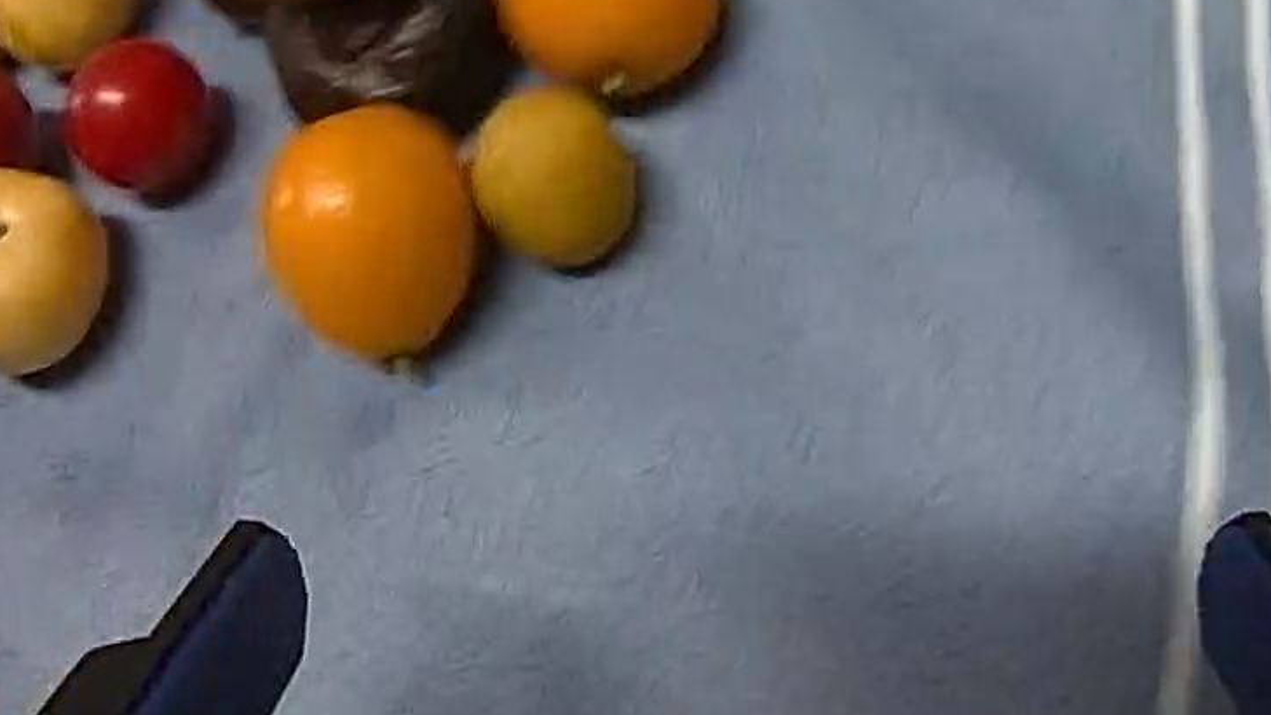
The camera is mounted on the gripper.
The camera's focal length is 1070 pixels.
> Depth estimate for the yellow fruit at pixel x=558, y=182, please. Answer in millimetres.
Approximately 159 mm.
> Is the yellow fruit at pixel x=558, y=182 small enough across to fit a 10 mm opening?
No.
